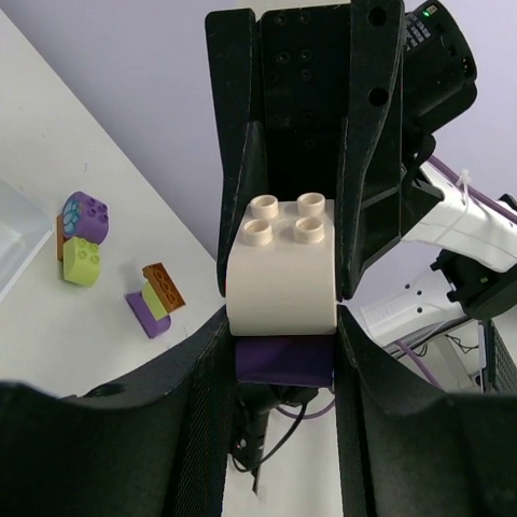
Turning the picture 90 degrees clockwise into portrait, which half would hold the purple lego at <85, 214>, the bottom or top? top
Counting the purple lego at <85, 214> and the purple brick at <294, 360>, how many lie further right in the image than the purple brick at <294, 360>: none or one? none
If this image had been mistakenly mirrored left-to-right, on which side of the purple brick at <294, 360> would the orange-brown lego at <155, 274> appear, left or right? right
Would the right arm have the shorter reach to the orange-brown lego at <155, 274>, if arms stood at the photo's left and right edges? no
